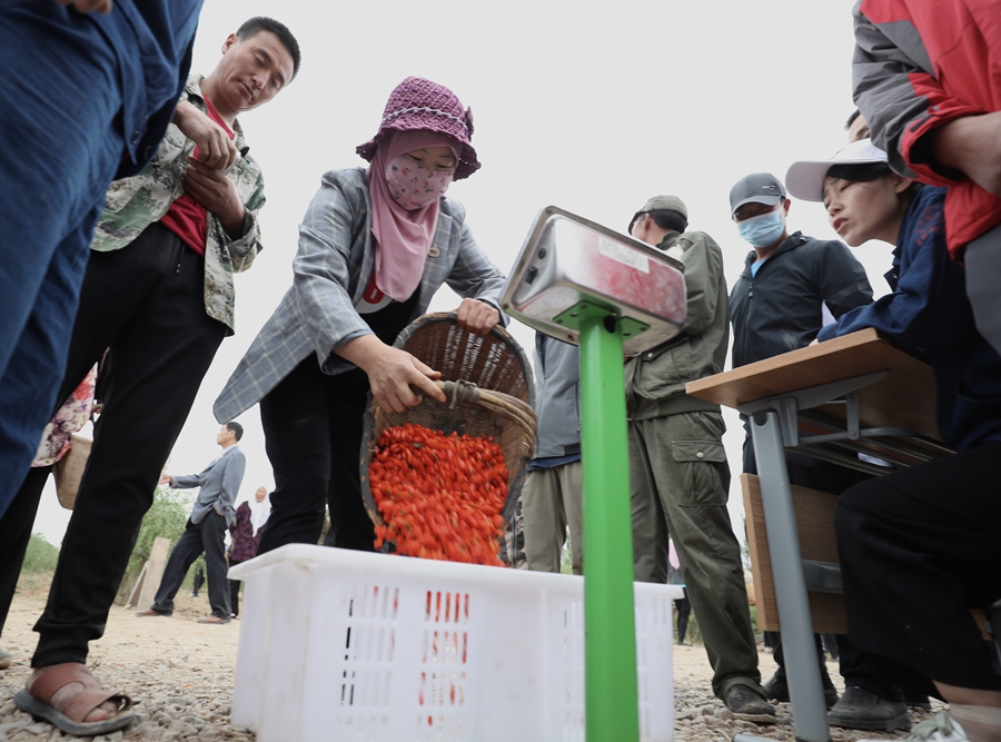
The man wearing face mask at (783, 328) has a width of 1.4 ft.
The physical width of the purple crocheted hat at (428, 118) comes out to 0.8 ft.
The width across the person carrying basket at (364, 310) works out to 1.5 ft.
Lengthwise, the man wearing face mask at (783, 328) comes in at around 5.5 ft.
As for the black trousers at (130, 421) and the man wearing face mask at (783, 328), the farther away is the man wearing face mask.
